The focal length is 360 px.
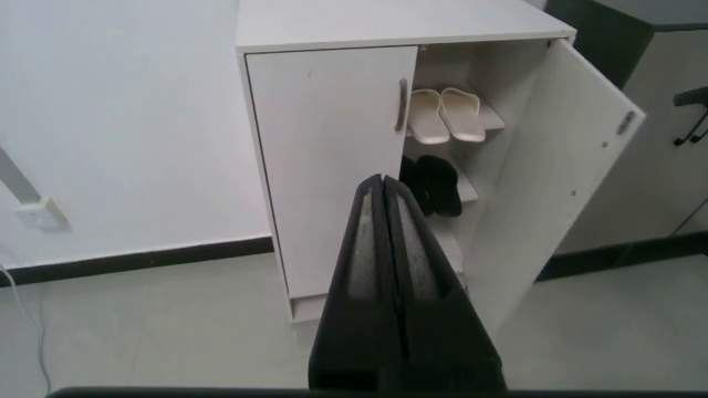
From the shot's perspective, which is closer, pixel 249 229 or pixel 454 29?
pixel 454 29

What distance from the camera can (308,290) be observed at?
2.792 ft

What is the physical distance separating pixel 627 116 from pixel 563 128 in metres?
0.110

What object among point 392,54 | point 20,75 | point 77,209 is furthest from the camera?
point 77,209

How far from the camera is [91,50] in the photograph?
64.8cm

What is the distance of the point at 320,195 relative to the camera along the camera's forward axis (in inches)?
25.25

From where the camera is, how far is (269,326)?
3.166ft

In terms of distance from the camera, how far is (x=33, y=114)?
0.704 meters

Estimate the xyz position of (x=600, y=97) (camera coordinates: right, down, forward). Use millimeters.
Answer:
(333, -142, 486)

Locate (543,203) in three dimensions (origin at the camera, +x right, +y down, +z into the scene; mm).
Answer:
(332, 2, 630)

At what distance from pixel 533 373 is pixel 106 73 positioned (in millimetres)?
1170

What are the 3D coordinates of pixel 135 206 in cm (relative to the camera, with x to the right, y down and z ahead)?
(-54.7, 0.9, 90.9)

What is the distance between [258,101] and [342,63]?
12.3cm

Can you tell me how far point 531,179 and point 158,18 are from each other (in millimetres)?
721

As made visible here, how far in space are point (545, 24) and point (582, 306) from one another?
873 mm

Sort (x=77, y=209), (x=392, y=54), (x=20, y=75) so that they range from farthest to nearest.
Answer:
(x=77, y=209) → (x=20, y=75) → (x=392, y=54)

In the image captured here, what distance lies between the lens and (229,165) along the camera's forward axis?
0.878 metres

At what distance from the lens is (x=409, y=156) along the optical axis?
3.105 ft

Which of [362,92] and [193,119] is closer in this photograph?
[362,92]

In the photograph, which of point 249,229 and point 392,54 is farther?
point 249,229

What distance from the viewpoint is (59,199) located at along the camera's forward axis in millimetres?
852

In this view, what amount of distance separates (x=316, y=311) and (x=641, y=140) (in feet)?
2.746

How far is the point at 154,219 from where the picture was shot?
0.954 meters
